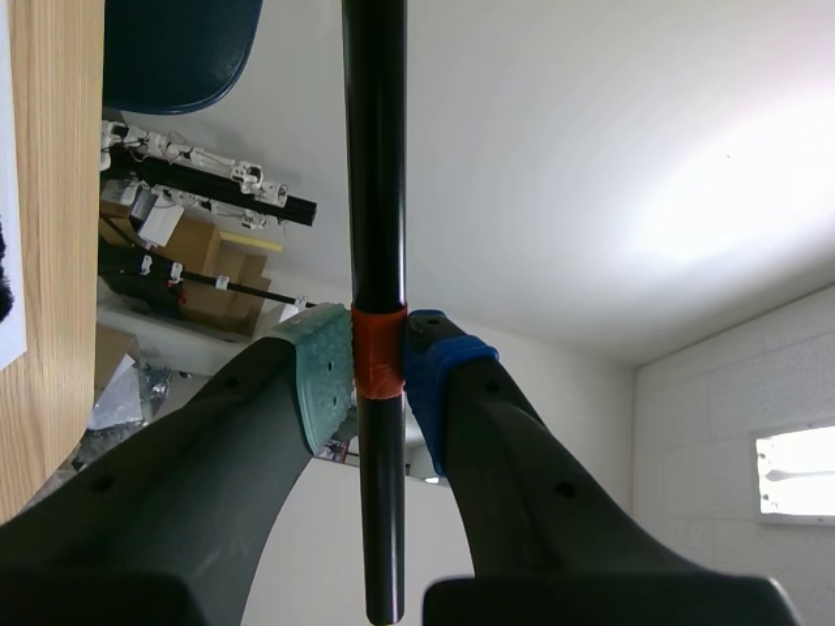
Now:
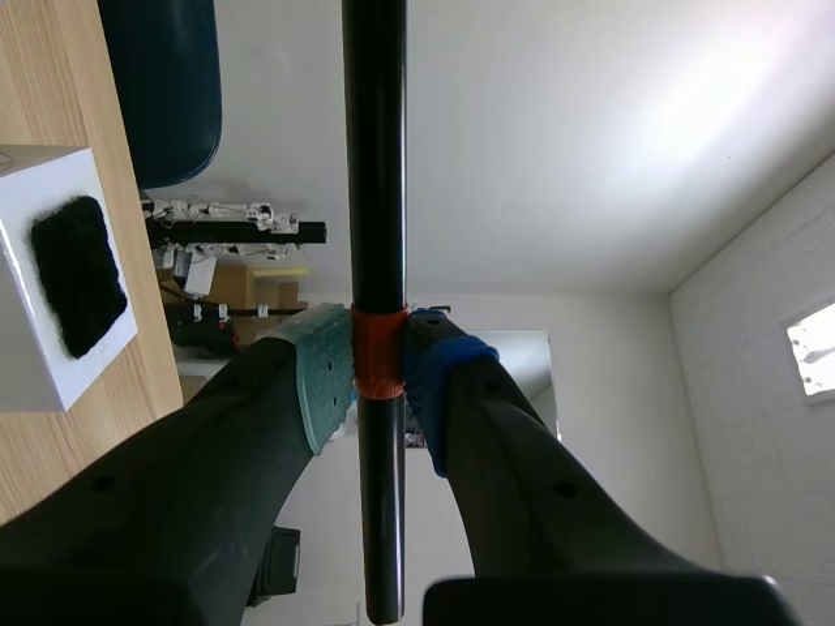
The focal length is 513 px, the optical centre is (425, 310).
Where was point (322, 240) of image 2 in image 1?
[308, 222]
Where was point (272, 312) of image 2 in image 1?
[231, 286]
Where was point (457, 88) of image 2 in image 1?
[505, 102]
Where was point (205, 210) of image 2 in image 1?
[186, 154]
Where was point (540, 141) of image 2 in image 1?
[571, 184]
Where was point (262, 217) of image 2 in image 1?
[250, 179]
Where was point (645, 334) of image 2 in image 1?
[606, 402]
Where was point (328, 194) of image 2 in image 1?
[326, 176]
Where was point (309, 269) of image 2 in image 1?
[283, 246]
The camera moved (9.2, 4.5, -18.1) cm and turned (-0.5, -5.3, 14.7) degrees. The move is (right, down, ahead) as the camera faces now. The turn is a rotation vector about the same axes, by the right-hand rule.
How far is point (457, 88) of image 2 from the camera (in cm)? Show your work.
In image 1: (505, 102)
Lens distortion: small
Without the rotation = (505, 102) rotated by (0.5, 5.3, -14.7) degrees = (497, 74)
Shift in x = 497 - 457 = 40 px
Pixels from centre = 497 - 425 = 72 px
Depth = (focal length · move right - pixels from centre · move ahead) / shift = (513 · 9.2 - 72 · (-18.1)) / 40 = (4719.6 - (-1303.2)) / 40 = 6022.8 / 40 = 150.6 cm
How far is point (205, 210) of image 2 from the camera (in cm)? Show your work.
In image 1: (186, 154)
Lens distortion: small
Without the rotation = (186, 154) rotated by (0.5, 5.3, -14.7) degrees = (210, 213)
Shift in x = 210 - 205 = 5 px, too small to triangulate
Depth by eye ≈ 180.2 cm
